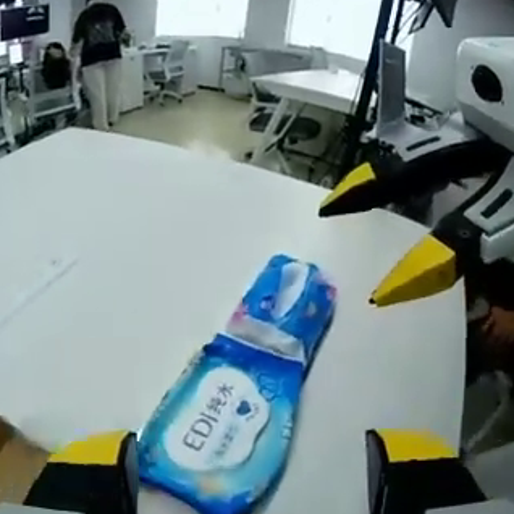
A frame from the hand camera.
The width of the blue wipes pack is 11.3 cm.
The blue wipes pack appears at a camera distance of 27.4 cm.
